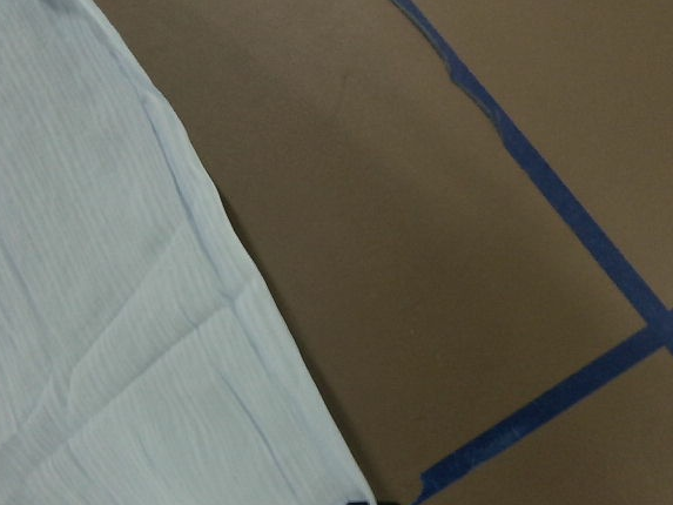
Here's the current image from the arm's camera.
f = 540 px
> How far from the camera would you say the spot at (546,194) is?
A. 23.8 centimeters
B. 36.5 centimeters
A
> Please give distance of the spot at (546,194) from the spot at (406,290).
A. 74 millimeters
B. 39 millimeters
A
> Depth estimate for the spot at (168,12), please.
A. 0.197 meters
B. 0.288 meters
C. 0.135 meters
B
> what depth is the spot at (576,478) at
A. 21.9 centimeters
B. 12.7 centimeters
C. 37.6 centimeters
A
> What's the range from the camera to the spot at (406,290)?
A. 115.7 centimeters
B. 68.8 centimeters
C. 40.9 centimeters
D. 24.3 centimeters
D
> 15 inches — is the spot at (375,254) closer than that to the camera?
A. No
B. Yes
B
